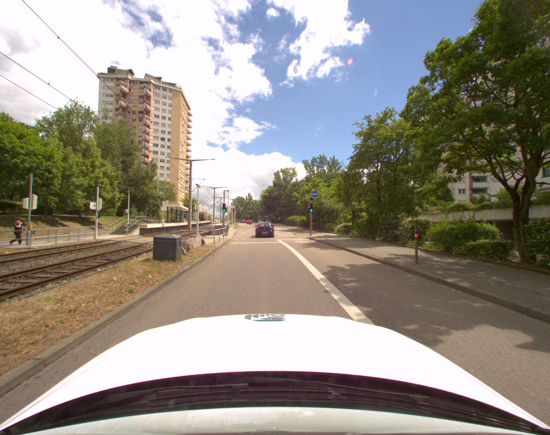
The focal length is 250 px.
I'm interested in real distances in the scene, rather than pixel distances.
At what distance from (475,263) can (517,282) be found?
2.39 m

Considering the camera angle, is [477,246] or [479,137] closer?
[479,137]

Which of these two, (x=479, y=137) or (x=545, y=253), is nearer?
(x=545, y=253)

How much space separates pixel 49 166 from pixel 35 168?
38.7 inches

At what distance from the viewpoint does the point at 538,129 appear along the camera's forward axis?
762 cm

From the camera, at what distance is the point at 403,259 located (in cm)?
891

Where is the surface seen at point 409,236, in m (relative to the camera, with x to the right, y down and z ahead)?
(6.91, 0.98, 13.31)

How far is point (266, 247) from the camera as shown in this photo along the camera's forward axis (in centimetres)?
1426

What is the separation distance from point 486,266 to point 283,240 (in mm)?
12461

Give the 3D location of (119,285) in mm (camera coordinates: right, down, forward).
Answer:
(-3251, 1389, 5031)

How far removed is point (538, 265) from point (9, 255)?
18590 mm

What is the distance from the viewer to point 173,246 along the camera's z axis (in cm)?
795

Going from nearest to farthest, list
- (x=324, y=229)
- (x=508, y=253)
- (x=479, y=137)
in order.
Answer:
(x=479, y=137)
(x=508, y=253)
(x=324, y=229)

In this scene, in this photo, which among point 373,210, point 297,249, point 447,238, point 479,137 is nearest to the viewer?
point 479,137

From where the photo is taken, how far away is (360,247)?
12501 millimetres

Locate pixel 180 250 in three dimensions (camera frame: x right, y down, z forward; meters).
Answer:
(-3.25, 1.13, 8.38)

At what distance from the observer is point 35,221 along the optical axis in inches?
950

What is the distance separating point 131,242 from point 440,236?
17.2 metres

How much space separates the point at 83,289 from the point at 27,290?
6.34 feet

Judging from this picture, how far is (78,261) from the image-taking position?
360 inches

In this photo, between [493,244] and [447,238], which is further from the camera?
[447,238]

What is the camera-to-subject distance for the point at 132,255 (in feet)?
34.2

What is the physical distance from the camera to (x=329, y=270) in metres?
7.54
